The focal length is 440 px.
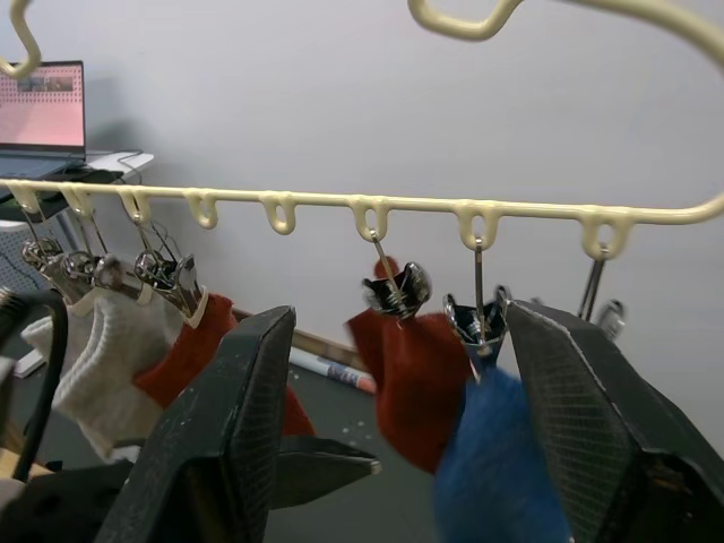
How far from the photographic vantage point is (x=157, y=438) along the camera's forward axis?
0.064m

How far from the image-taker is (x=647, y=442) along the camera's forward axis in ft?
0.197

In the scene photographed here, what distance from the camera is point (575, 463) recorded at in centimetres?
7.3

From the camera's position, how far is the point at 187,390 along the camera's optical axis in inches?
2.84

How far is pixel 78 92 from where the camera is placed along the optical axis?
3.358 feet

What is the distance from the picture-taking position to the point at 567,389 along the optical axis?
0.076 m

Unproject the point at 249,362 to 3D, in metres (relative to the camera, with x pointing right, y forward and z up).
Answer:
(-0.019, 0.074, -0.016)

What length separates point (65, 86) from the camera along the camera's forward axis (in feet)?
3.371

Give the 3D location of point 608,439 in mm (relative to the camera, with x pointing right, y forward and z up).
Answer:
(36, 65, -25)

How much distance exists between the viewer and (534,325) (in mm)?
92

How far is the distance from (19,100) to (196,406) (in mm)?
1350

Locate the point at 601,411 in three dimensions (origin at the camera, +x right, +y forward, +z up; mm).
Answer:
(36, 67, -22)

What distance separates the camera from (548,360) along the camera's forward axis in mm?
84
